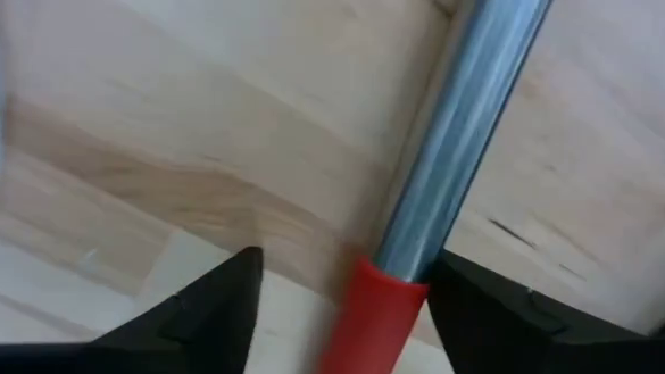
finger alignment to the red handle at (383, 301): 8 mm right, 2 mm down
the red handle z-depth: 95 mm
